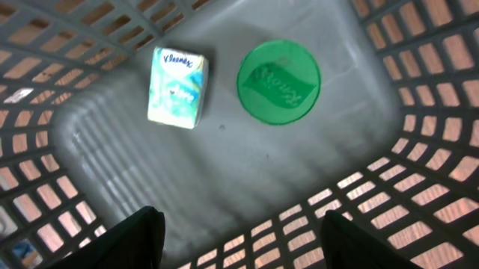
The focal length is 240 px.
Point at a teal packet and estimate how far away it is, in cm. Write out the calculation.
Pixel: (178, 66)
Edge pixels: (170, 124), (182, 52)
Size in pixels = sqrt((182 - 170)^2 + (124 - 52)^2) = 73 px
True size ≈ 7.3 cm
Distance from the camera = focal length * true size / size in pixels = 240 * 7.3 / 73 = 24.0 cm
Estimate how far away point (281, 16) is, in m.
0.255
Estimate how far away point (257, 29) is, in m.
0.258
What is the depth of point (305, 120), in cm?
27.4
